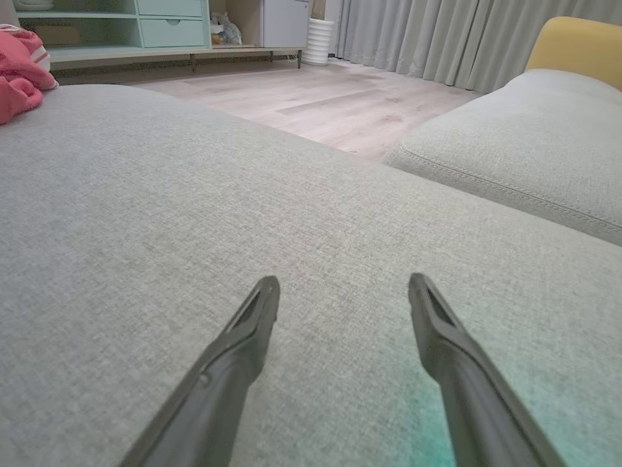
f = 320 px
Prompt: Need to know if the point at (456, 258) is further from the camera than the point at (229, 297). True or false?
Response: true

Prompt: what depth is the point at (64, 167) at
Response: 204 mm

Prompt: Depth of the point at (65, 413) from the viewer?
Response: 86 mm

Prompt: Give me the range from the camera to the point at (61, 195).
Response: 176 mm

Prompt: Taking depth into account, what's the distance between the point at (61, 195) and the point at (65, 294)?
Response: 81 mm

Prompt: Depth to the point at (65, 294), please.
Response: 120 mm

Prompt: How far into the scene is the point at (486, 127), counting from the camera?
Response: 486 mm

